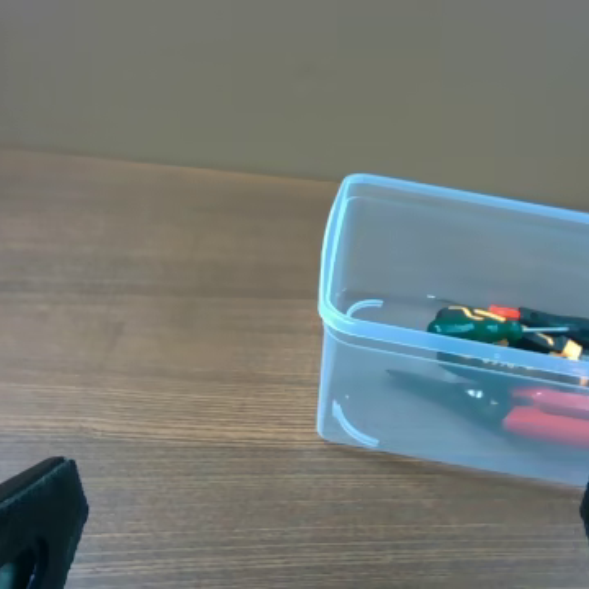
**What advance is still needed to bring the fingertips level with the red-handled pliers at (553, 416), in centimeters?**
14.8 cm.

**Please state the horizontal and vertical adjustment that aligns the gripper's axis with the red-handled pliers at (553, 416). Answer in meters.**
Right: 0.111 m, down: 0.103 m.

